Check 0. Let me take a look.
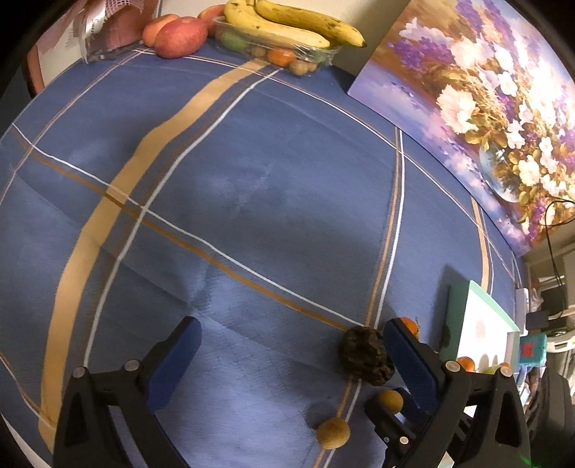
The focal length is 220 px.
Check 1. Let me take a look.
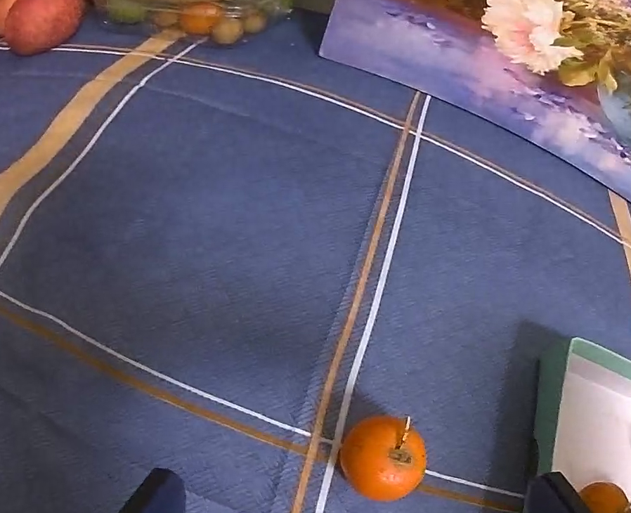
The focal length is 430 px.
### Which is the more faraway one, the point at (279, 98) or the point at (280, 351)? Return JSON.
{"value": "point at (279, 98)"}

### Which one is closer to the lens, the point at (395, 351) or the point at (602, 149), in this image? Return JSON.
{"value": "point at (395, 351)"}

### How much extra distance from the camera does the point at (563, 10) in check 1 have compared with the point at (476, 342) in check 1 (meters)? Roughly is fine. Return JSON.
{"value_m": 0.05}

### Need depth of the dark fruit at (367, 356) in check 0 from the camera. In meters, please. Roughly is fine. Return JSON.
{"value_m": 0.13}

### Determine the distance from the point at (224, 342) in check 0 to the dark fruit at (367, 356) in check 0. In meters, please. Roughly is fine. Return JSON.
{"value_m": 0.09}

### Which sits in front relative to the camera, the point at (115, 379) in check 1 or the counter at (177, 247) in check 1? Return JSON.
{"value": "point at (115, 379) in check 1"}

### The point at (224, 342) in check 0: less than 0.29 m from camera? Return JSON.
{"value": true}

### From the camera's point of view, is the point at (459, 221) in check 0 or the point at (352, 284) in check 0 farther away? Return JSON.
{"value": "point at (459, 221) in check 0"}

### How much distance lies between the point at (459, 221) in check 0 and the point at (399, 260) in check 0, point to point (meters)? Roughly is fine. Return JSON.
{"value_m": 0.16}

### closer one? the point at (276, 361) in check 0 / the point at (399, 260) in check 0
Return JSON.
{"value": "point at (276, 361) in check 0"}

